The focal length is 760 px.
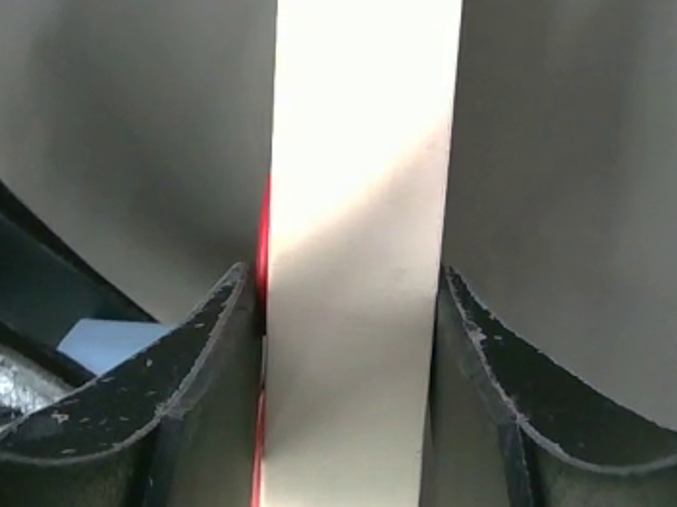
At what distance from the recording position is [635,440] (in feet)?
0.231

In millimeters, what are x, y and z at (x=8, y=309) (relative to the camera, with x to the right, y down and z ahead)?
(-72, 12, 169)

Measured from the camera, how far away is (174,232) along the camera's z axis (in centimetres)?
19.9

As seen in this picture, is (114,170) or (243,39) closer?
(243,39)

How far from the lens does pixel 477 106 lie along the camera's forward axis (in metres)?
0.155

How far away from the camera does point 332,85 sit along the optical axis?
11.4 cm

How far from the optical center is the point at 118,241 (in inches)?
8.22

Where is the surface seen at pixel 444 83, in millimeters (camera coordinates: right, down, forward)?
(16, -26, 112)

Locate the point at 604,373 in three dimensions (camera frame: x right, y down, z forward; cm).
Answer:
(5.5, 2.5, 15.7)

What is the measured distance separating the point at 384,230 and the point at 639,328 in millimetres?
64

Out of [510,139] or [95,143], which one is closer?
[510,139]

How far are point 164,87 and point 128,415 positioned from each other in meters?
0.126

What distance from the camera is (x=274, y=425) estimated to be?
0.430 ft

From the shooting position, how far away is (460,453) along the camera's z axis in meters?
0.101

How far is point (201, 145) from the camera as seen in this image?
7.42 inches

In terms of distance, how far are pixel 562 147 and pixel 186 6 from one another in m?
0.096

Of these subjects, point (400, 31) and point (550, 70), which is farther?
point (550, 70)

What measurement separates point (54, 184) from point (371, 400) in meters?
0.129

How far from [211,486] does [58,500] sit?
0.138ft

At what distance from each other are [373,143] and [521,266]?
0.058 metres

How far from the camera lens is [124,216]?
0.674ft

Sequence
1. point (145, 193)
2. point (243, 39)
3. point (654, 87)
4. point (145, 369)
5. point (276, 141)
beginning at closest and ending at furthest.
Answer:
point (145, 369) < point (276, 141) < point (654, 87) < point (243, 39) < point (145, 193)

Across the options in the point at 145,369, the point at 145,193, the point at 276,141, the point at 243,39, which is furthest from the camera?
the point at 145,193
